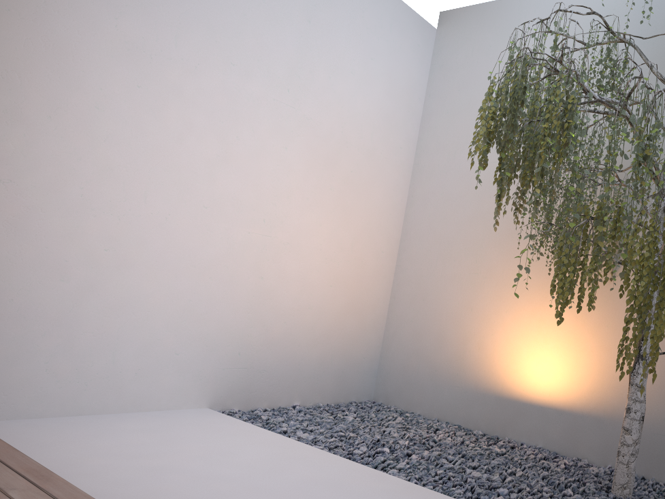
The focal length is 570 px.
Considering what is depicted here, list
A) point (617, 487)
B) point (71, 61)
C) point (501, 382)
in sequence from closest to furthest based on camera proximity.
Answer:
point (617, 487) → point (71, 61) → point (501, 382)

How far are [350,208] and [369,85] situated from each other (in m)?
0.95

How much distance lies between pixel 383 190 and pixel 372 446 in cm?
217

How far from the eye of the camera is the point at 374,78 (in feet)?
15.1

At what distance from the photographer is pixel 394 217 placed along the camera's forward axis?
4.85m

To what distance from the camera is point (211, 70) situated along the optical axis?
3.73m

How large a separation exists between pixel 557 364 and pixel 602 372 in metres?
0.33

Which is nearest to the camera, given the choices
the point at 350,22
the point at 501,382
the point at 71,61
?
the point at 71,61

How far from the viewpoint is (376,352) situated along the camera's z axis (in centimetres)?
481

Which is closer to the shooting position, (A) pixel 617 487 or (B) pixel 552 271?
(A) pixel 617 487

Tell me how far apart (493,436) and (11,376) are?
2.78 meters

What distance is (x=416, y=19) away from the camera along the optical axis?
4862mm

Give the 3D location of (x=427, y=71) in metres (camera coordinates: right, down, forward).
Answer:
(0.79, -1.54, 5.00)

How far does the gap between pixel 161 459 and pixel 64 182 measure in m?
1.46

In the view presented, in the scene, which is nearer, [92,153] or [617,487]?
[617,487]

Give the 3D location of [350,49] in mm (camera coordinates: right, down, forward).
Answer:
(119, -1460, 4415)

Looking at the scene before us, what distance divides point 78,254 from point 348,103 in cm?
207

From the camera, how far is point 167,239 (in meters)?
3.62

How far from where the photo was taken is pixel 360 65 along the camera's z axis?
449 centimetres

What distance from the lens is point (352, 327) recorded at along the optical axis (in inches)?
181

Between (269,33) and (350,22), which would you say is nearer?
(269,33)

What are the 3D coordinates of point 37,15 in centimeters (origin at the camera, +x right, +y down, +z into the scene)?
(-131, -106, 317)

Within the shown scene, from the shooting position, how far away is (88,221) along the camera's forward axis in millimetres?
3346
